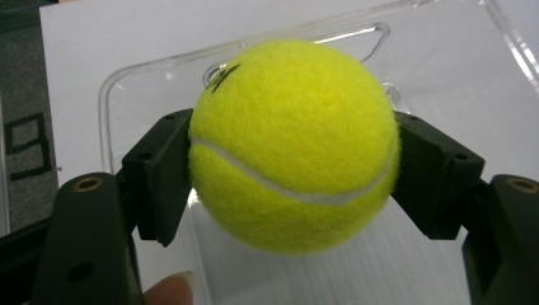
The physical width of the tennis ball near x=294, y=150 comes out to 6.6 centimeters.
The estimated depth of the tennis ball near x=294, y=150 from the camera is 7.3 centimeters.
